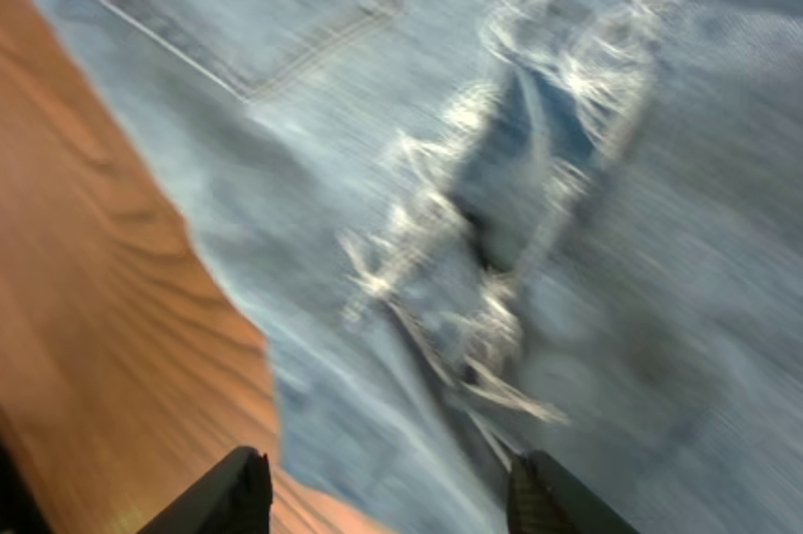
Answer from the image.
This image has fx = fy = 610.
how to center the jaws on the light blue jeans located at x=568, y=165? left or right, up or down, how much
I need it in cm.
5.4 centimeters right; 2.1 centimeters up

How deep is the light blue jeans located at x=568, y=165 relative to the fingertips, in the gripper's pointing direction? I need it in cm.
10.7 centimeters

